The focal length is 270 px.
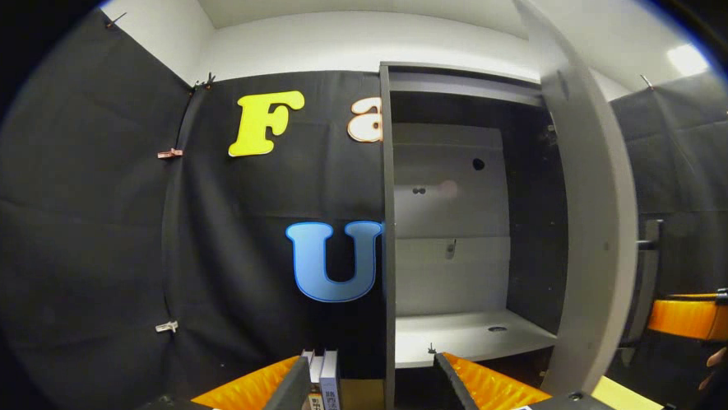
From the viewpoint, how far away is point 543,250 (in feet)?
1.540

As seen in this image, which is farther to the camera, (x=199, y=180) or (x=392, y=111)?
(x=199, y=180)

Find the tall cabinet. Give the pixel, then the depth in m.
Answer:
[453, 207], 0.660 m

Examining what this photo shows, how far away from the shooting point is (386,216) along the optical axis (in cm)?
39.9

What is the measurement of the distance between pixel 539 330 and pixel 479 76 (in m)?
0.635

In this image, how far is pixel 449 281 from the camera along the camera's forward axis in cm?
62.7

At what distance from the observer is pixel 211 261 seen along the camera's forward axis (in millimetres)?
785

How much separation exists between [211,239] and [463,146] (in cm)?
87.1

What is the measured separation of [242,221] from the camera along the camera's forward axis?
0.825 meters

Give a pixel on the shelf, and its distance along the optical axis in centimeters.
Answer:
(461, 334), 46.6 centimeters

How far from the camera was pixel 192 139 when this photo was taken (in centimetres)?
84.1

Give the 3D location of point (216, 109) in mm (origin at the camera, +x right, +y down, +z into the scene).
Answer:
(-598, -465, 895)

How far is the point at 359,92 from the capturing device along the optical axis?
0.977 meters

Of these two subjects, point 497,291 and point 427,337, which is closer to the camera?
point 427,337

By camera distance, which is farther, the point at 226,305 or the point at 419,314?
the point at 226,305

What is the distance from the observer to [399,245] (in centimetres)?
64.3

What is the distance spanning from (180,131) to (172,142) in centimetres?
7.0

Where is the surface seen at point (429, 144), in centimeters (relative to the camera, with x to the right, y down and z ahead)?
(17.8, -19.2, 69.1)

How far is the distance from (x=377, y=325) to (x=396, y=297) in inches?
9.13
